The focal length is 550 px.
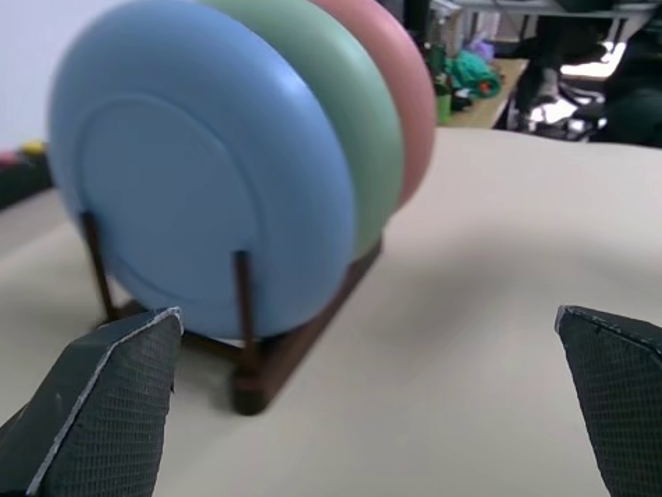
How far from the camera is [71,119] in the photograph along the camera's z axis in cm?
27.9

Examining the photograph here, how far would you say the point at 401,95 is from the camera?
1.177 ft

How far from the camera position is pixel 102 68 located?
258mm

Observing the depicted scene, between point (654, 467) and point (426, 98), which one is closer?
point (654, 467)

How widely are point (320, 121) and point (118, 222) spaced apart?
0.128m

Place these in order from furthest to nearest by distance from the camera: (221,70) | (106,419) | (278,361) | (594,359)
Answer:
(278,361)
(221,70)
(594,359)
(106,419)

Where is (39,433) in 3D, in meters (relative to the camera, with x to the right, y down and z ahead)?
(-0.033, 0.021, 0.059)

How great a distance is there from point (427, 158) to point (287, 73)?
163 millimetres

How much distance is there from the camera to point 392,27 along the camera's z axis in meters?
0.356

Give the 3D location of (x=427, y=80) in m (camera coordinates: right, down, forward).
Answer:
(0.063, -0.110, 0.367)

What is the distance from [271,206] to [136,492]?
0.188 m

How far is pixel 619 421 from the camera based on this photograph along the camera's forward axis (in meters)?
0.083

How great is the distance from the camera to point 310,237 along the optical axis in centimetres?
26.3

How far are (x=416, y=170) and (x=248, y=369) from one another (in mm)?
180

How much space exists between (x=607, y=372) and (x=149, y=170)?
23.6cm

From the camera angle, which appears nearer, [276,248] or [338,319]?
[276,248]

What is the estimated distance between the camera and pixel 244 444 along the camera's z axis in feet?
0.908

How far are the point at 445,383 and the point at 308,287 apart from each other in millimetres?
104

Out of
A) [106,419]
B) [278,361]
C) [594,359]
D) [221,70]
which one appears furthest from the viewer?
[278,361]

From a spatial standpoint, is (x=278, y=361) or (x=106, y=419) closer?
(x=106, y=419)

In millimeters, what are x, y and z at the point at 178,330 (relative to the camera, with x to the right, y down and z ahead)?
(-29, 16, 103)

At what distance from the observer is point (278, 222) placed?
0.259 metres

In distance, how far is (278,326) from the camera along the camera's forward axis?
29.8 cm
